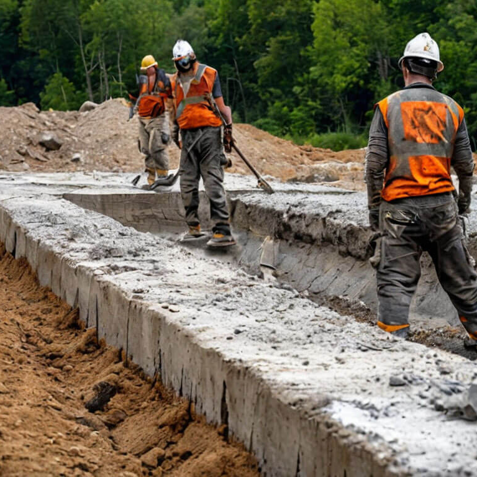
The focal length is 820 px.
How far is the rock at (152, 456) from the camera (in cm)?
391.8
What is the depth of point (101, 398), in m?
4.668
